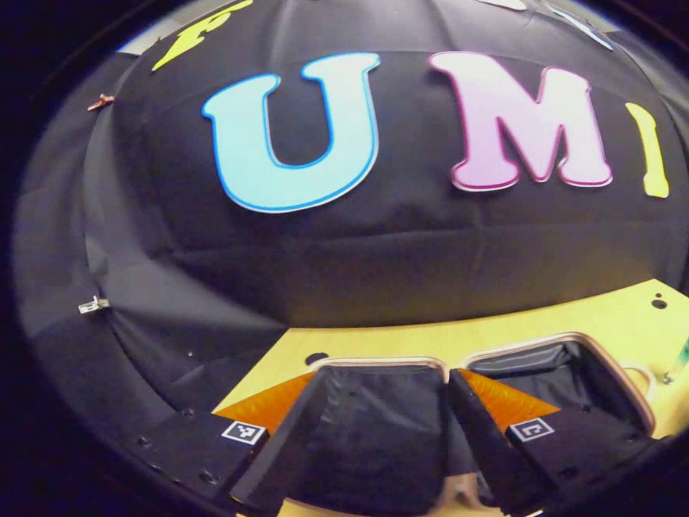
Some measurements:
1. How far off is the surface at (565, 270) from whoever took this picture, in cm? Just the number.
35.5
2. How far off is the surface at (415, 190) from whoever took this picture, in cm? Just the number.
35.9
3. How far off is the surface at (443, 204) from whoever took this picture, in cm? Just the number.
36.1
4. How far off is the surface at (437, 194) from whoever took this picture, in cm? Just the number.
35.5
